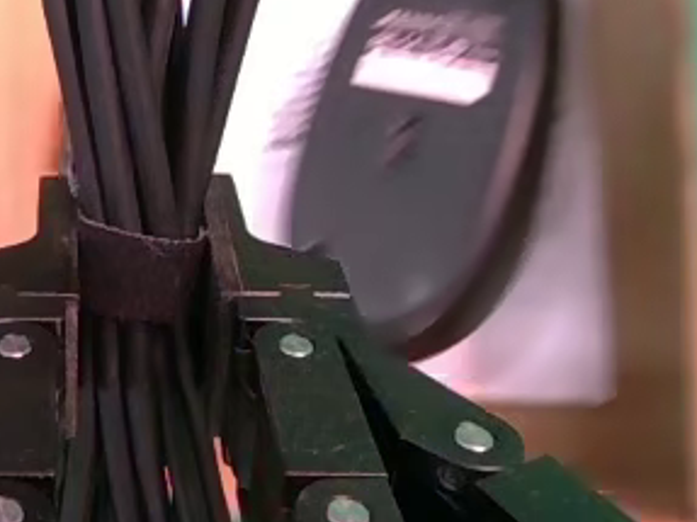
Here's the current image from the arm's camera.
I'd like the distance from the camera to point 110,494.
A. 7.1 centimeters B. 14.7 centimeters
B
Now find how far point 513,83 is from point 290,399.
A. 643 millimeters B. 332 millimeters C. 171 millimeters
C
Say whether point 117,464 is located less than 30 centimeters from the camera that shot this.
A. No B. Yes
B
